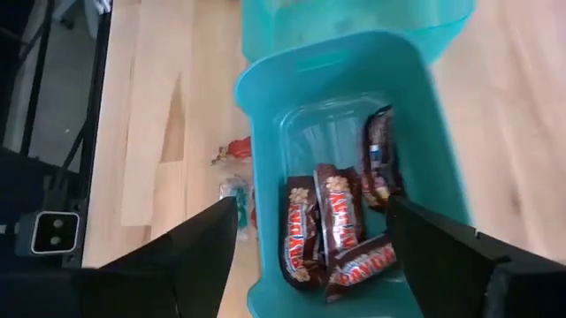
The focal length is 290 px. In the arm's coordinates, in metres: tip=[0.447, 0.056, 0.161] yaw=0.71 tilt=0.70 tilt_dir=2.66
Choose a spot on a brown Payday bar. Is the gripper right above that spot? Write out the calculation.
Brown Payday bar: pixel (368, 259)
Going straight down, the gripper lands at: (351, 226)
Offset right in the picture ≈ 0.013 m
Offset up in the picture ≈ -0.025 m
Picture right, in the arm's axes = (cos(yaw), sin(yaw)) = (cos(0.71), sin(0.71)) = (0.758, 0.652)
Picture up, in the arm's axes = (-sin(yaw), cos(yaw)) = (-0.652, 0.758)
Move = offset right * picture right + offset up * picture up = 0.013 * (0.758, 0.652) + (-0.025) * (-0.652, 0.758) = (0.026, -0.010) m
New position = tip + move = (0.447, 0.056) + (0.026, -0.010) = (0.473, 0.046) m
Length of the move = sqrt(0.026^2 + (-0.010)^2) = 0.028 m
Lined up (within 0.02 m)? 0.028 >= 0.02, so no
